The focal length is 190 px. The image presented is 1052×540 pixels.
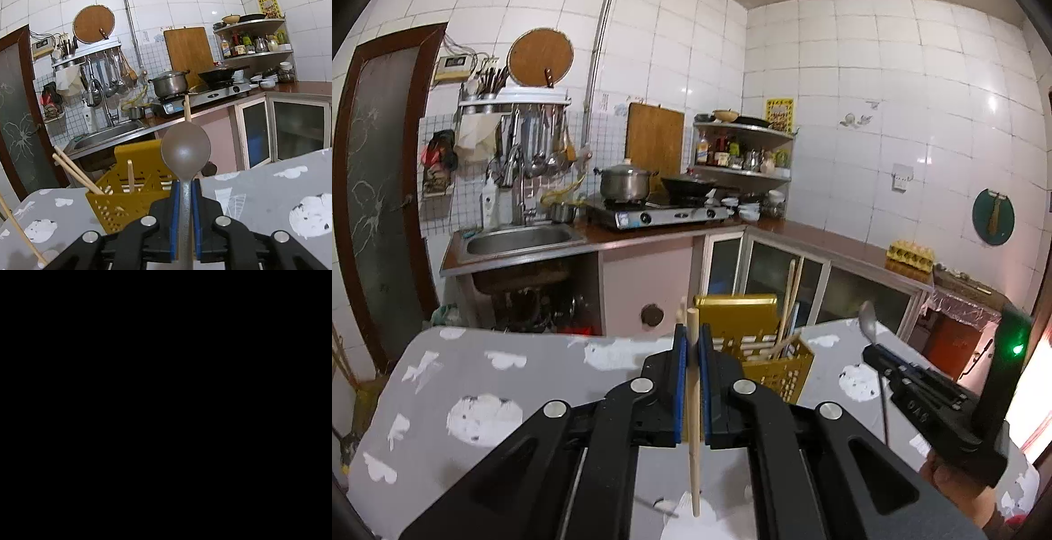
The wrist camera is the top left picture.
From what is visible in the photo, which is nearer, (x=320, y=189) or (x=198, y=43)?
(x=320, y=189)

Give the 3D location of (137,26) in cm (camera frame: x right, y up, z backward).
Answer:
(-27.7, 95.5, -148.0)

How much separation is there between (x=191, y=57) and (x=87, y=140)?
115.6 cm

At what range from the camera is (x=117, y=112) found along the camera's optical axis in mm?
1528

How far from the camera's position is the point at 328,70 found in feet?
3.664

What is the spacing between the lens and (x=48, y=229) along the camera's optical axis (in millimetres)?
366

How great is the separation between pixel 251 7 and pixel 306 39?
0.786 metres

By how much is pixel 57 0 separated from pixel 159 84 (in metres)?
1.298

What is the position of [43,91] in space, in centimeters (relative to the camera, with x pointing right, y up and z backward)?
(-102.3, 35.6, -129.9)

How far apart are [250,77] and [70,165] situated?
204.5 centimetres

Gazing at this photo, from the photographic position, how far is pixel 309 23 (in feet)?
3.591

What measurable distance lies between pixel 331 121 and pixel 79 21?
2033 millimetres

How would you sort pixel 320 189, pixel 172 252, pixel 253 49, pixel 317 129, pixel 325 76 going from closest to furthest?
pixel 172 252, pixel 320 189, pixel 317 129, pixel 325 76, pixel 253 49

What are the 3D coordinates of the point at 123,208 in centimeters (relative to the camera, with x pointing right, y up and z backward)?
(-5.7, -9.5, -23.2)

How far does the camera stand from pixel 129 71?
148.4 cm

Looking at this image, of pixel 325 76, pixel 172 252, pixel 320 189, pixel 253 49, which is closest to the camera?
pixel 172 252

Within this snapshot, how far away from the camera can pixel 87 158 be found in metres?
1.104

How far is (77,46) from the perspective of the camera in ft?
4.438

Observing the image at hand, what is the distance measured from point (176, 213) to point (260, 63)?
2.136 meters

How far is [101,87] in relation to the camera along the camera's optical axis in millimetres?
1363

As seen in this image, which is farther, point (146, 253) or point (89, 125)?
point (89, 125)

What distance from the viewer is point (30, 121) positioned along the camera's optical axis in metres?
1.366

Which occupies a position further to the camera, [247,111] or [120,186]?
[247,111]
